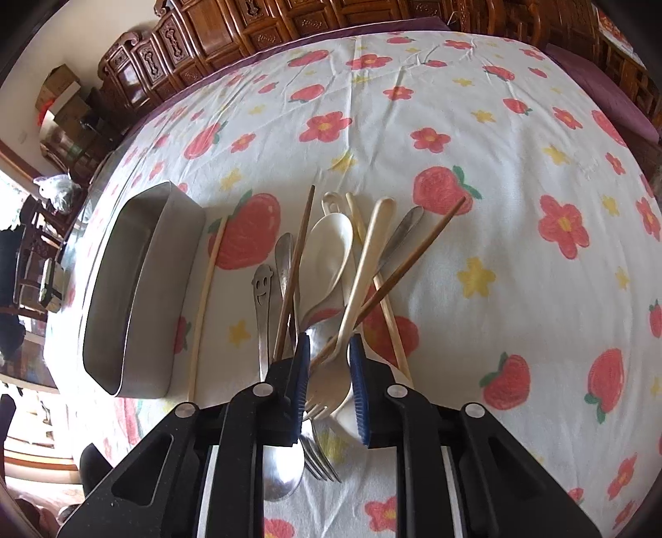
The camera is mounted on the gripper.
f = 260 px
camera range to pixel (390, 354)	14.5 centimetres.
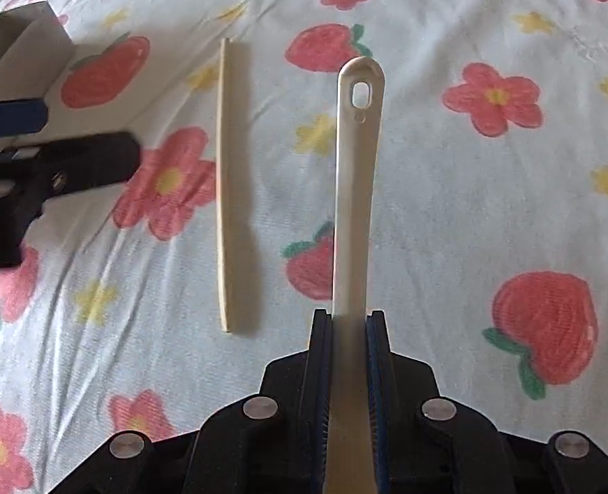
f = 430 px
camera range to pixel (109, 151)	13.2 centimetres.
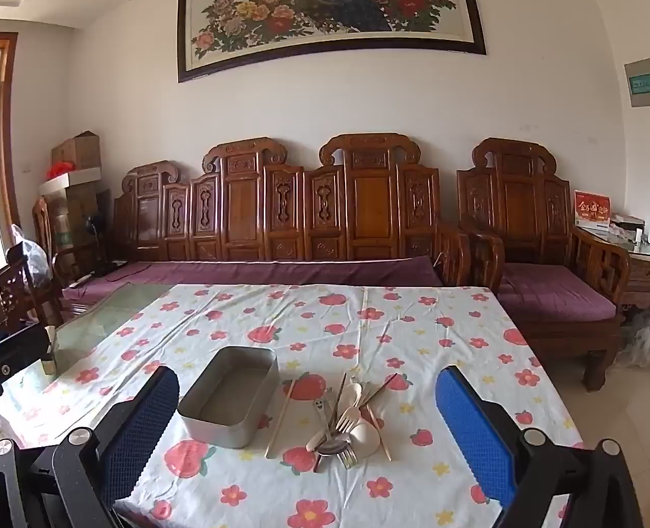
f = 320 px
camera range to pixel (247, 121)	164.1 centimetres.
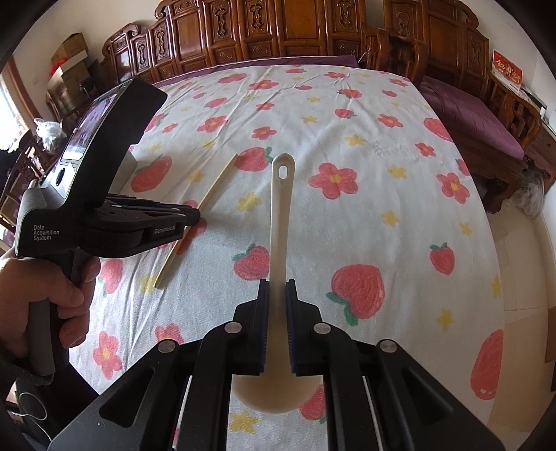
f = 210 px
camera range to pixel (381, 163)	23.7 centimetres.
